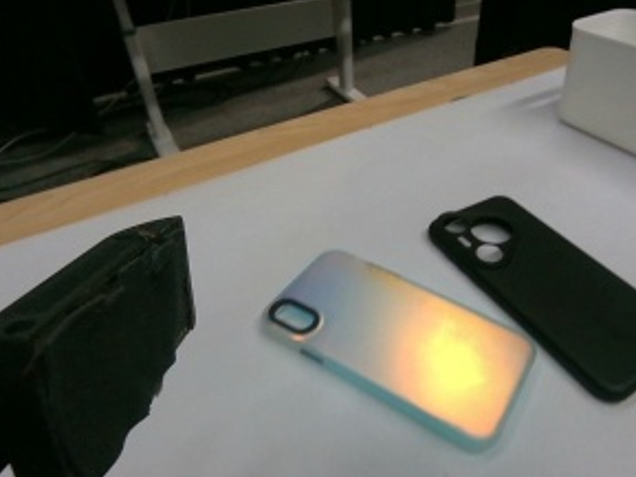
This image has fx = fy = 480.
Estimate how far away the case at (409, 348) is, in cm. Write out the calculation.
Physical size ≈ 14.5 cm
Edges: (286, 287), (510, 399)
Size in the image = √((510 - 286)² + (399 - 287)²) = 250 px
Distance = focal length · physical size / size in the image = 480 · 14.5 / 250 = 27.8 cm
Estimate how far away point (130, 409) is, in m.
0.071
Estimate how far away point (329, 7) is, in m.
1.771
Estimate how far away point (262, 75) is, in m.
2.134
